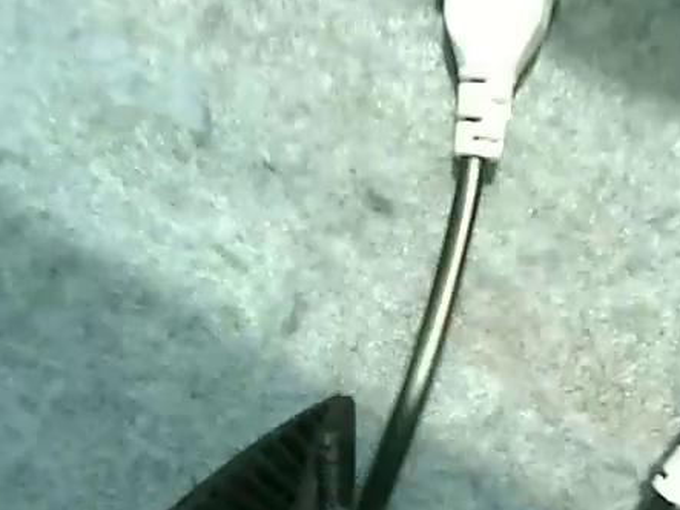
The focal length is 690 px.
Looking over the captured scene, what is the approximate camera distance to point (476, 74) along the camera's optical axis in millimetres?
135

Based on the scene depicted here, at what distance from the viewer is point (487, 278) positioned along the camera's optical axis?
0.448 ft

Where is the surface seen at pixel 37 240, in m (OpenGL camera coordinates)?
(-0.061, 0.003, -0.148)

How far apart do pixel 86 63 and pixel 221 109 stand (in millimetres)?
28

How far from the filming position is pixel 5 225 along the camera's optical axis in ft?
0.487

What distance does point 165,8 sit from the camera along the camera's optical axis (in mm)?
144

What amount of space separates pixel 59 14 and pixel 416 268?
87 mm

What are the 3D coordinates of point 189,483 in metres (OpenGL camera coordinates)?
(-0.031, -0.047, -0.144)

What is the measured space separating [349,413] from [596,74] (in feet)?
0.267

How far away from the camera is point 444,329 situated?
0.449 ft

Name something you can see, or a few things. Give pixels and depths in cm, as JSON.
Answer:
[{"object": "white two-prong plug", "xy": [499, 2], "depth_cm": 13.0}]

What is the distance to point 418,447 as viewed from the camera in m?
0.138

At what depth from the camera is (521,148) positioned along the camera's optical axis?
136mm

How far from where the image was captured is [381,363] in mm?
139

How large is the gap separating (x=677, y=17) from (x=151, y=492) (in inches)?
5.57
